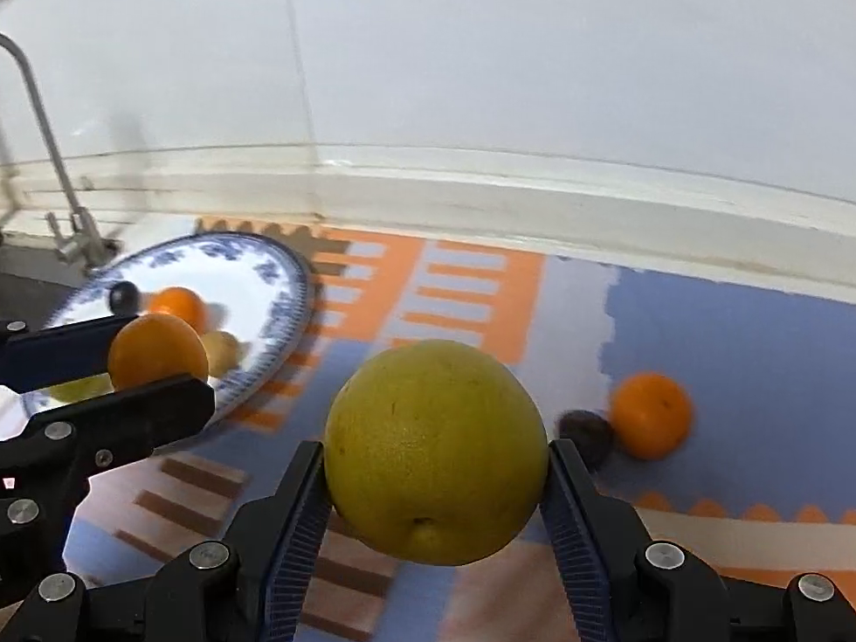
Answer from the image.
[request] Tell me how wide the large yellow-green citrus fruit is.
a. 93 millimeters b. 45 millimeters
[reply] b
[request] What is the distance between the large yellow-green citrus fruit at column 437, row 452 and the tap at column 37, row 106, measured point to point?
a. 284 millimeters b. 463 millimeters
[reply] b
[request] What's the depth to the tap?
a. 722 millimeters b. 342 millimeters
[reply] b
